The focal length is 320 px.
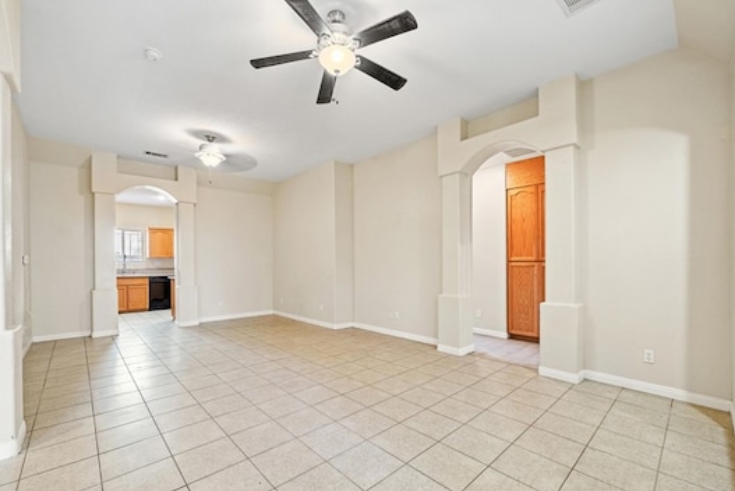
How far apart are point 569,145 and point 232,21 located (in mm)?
3246

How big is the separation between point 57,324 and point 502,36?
706cm

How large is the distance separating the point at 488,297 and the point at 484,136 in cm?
277

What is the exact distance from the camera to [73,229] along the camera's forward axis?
5152mm

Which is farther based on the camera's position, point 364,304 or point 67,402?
point 364,304

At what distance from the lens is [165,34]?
2609 millimetres

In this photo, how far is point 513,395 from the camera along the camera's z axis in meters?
2.95

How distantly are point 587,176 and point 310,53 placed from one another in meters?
2.91

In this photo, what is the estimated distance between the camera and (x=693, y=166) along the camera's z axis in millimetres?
2861

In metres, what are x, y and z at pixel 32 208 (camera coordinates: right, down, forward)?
(-5.14, -0.55, 4.84)

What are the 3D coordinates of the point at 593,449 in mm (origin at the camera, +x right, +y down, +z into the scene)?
(1468, 1339, 2094)

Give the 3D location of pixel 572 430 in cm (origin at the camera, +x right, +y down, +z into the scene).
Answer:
(148, 135, 233)

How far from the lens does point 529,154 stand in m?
5.15

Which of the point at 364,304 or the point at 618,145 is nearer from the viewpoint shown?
the point at 618,145

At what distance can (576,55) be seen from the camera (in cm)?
304

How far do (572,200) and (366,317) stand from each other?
370cm

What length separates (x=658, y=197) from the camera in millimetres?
2997

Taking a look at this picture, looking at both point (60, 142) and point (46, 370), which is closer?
point (46, 370)

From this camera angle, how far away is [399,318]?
5.26m

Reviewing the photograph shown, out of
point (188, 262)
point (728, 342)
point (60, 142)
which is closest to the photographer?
point (728, 342)

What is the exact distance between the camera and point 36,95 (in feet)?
11.6

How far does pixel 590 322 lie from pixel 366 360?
2.45 metres

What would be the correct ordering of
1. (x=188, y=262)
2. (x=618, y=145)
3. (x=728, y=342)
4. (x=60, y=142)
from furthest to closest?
(x=188, y=262), (x=60, y=142), (x=618, y=145), (x=728, y=342)
